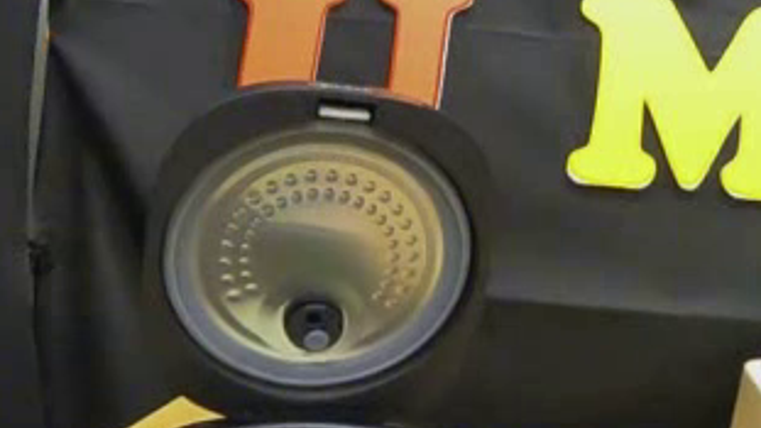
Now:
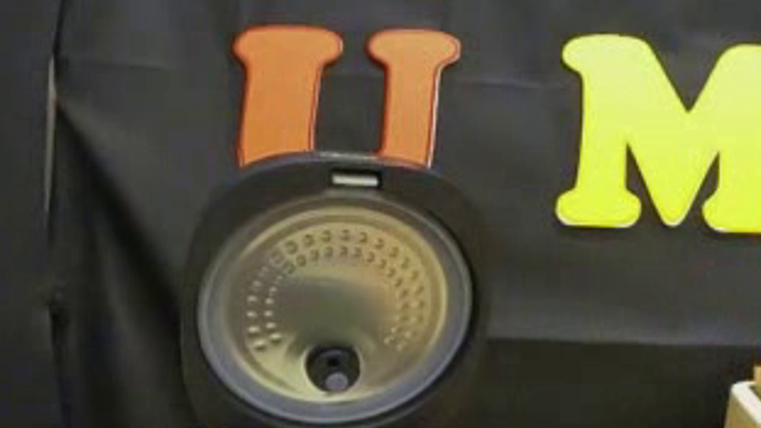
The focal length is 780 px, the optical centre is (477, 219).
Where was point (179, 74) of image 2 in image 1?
[179, 13]
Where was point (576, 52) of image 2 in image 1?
[595, 4]
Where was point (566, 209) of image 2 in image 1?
[577, 166]
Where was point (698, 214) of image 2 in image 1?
[716, 178]
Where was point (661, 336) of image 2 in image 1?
[670, 305]
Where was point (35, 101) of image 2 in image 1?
[26, 37]
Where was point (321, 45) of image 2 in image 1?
out of view
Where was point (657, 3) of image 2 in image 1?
out of view
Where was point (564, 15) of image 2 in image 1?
out of view
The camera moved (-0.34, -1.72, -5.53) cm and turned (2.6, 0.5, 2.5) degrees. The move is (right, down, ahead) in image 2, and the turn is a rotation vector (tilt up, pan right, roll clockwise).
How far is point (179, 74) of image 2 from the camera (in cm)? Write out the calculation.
In image 1: (179, 13)
Lens distortion: too large to triangulate
Estimated depth ≈ 99.9 cm
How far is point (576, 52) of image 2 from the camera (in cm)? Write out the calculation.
In image 1: (595, 4)
Lens distortion: too large to triangulate
Estimated depth ≈ 99.9 cm
